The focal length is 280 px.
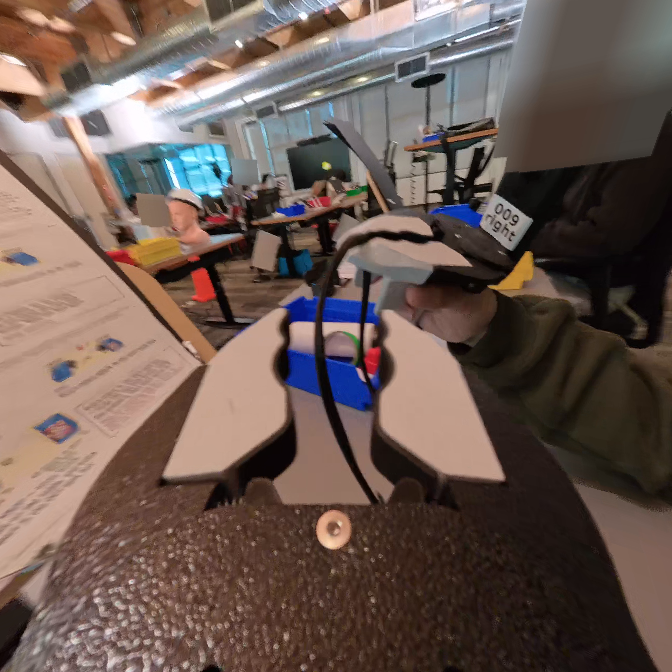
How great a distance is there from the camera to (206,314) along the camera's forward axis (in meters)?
2.984

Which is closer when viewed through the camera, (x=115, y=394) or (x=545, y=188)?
(x=545, y=188)

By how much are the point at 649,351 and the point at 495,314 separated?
1857 millimetres

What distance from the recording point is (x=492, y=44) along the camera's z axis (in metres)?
4.818

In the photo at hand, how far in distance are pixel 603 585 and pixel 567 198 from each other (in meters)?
1.203

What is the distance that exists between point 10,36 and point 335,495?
258.90 inches

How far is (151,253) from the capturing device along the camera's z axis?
1.658m

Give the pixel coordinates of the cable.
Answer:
(321, 365)

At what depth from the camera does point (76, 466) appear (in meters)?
0.276

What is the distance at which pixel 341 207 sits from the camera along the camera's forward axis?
3.978m

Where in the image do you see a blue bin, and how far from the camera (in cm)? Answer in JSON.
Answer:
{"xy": [347, 385], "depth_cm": 44.4}

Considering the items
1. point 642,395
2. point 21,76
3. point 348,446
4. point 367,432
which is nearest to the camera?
point 348,446

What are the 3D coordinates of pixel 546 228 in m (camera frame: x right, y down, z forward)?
(0.636, -0.325, 0.853)

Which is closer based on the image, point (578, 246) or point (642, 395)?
point (642, 395)

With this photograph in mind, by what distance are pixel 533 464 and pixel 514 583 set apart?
0.092 ft

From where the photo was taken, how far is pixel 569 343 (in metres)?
0.263

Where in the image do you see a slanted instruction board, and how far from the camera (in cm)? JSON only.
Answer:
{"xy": [72, 363], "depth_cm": 30.8}

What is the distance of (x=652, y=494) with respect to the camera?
0.975ft

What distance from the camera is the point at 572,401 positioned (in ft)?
0.885

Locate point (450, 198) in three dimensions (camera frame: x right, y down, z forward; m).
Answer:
(1.101, -1.312, 2.700)
